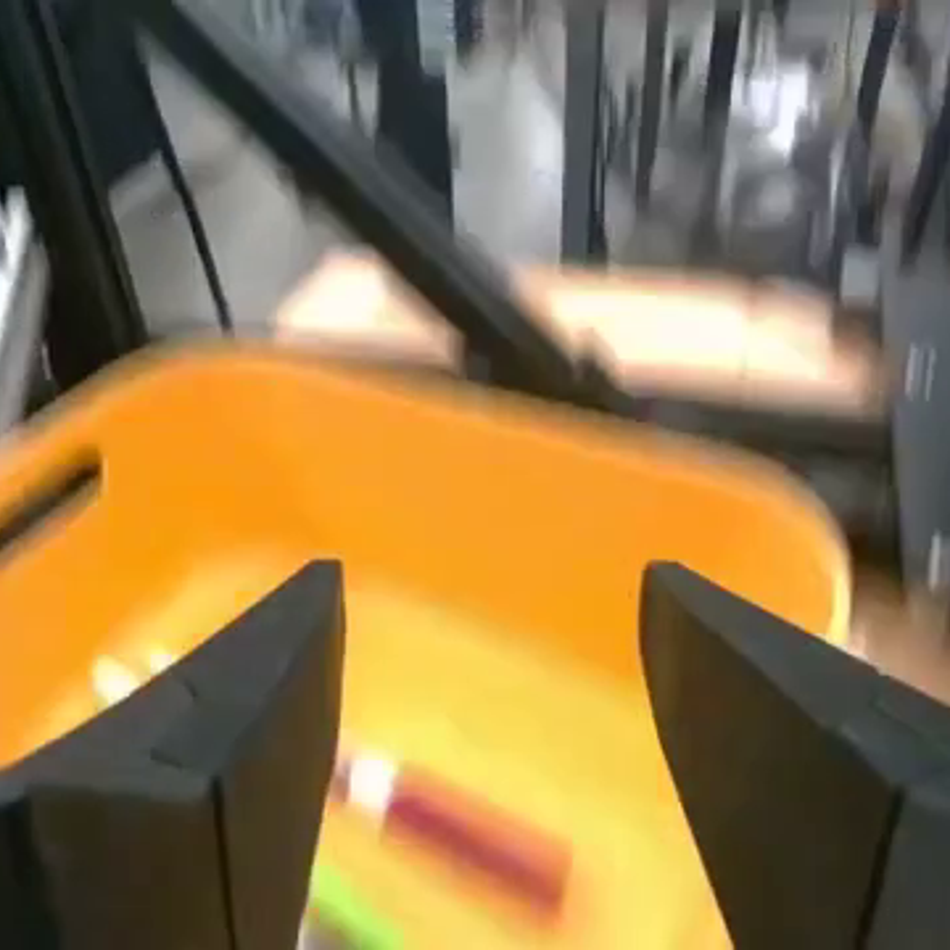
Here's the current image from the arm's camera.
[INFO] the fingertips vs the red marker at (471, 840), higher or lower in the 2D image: higher
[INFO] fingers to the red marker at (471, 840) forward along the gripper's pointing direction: 7 centimetres
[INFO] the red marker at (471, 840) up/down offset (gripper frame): 10 centimetres down
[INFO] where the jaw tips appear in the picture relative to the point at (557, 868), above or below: above
